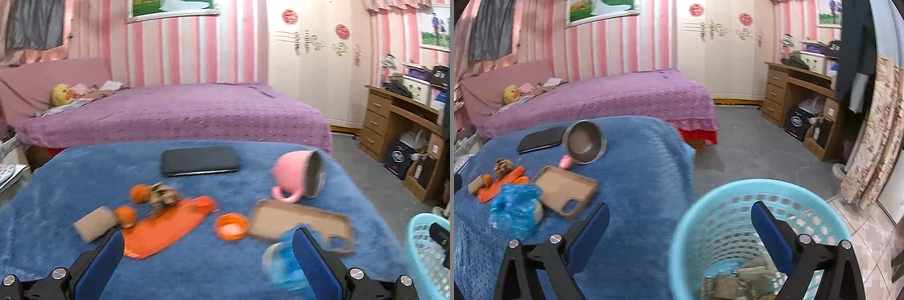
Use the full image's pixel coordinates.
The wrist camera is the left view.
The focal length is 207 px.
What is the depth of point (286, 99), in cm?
126.5
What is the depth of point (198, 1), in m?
2.119
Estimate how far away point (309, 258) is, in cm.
8.7
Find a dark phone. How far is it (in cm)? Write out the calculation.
Pixel: (200, 161)
Edge pixels: (160, 164), (239, 157)
Size in the image = sqrt((239 - 160)^2 + (164 - 157)^2) = 79 px
True size: about 15.5 cm
Depth = focal length * true size / size in the image = 207 * 15.5 / 79 = 40.6 cm
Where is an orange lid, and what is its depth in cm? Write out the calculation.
Pixel: (232, 226)
Edge pixels: (215, 227), (248, 227)
Size in the image = 248 - 215 = 33 px
True size: about 4.3 cm
Depth = focal length * true size / size in the image = 207 * 4.3 / 33 = 27.0 cm
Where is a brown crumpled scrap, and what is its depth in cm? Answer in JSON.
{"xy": [164, 195], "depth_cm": 29.0}
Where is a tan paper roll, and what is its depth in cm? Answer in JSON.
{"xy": [95, 228], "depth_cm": 24.0}
